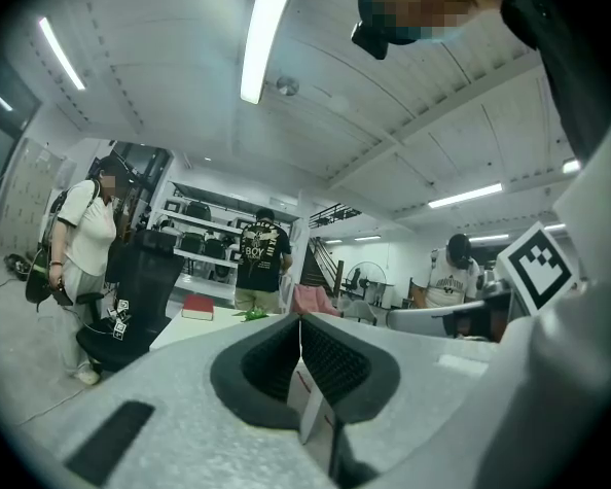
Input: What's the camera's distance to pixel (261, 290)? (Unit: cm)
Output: Approximately 143.8 cm.
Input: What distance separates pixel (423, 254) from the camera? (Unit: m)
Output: Approximately 4.034 m.
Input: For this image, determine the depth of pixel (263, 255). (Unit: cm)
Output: Approximately 144.3 cm.
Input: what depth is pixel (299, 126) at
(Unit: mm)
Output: Approximately 1775 mm.
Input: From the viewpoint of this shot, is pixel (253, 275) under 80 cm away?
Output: No.
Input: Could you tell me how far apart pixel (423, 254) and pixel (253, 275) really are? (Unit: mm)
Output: Approximately 4779 mm.
